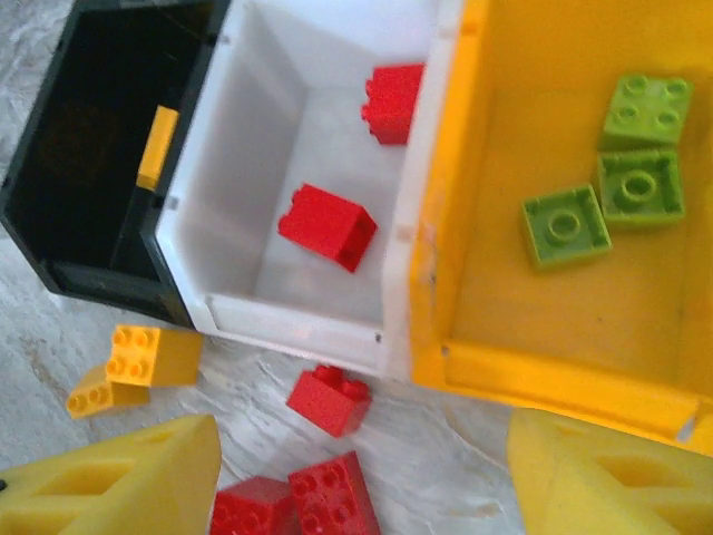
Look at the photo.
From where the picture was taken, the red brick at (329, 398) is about 20.7 centimeters away.
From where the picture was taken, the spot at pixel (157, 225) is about 20.2 centimeters away.
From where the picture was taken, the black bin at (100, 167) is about 28.9 centimeters away.
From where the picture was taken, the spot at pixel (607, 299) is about 20.5 centimeters away.
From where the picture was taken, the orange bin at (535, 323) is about 21.2 centimeters away.
